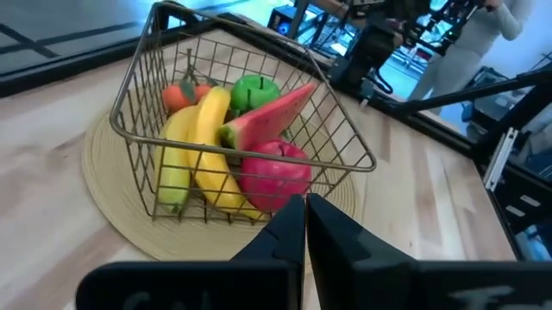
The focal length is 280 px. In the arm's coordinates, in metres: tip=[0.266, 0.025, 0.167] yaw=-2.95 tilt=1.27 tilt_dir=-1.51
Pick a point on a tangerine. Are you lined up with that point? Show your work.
Tangerine: at (179, 93)
Where the gripper would land if lowered vertically: below the image
Offset right in the image ≈ -0.102 m
Offset up in the image ≈ 0.268 m
Image right, in the arm's axes = (cos(yaw), sin(yaw)) = (cos(-2.95), sin(-2.95)) = (-0.982, -0.190)
Image up, in the arm's axes = (-sin(yaw), cos(yaw)) = (0.190, -0.982)
Move = offset right × image right + offset up × image up = -0.102 × (-0.982, -0.190) + 0.268 × (0.190, -0.982) = (0.151, -0.244) m
Goal = tip + move = (0.266, 0.025) + (0.151, -0.244) = (0.417, -0.219) m
Distance to move = √(0.151² + (-0.244)²) = 0.287 m
Lined up (within 0.02 m)? 0.287 ≥ 0.02, so no
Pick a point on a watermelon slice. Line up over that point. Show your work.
Watermelon slice: at (268, 116)
Where the gripper would land if lowered vertically: below the image
Offset right in the image ≈ 0.009 m
Offset up in the image ≈ 0.204 m
Image right, in the arm's axes = (cos(yaw), sin(yaw)) = (cos(-2.95), sin(-2.95)) = (-0.982, -0.190)
Image up, in the arm's axes = (-sin(yaw), cos(yaw)) = (0.190, -0.982)
Move = offset right × image right + offset up × image up = 0.009 × (-0.982, -0.190) + 0.204 × (0.190, -0.982) = (0.030, -0.202) m
Goal = tip + move = (0.266, 0.025) + (0.030, -0.202) = (0.296, -0.177) m
Distance to move = √(0.030² + (-0.202)²) = 0.204 m
Lined up to begin with (within 0.02 m)? 0.204 ≥ 0.02, so no
